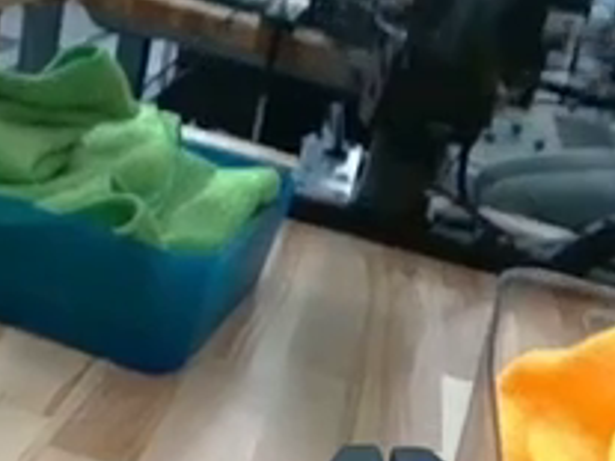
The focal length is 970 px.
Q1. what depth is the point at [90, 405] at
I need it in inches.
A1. 17.0 in.

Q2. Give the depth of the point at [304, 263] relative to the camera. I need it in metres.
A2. 0.667 m.

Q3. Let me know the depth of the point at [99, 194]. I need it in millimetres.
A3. 481 mm.

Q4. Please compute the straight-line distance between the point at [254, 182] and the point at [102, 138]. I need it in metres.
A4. 0.086 m.

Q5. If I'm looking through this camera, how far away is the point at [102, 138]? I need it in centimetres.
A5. 52.4 cm.

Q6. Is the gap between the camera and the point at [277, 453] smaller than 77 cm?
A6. Yes.

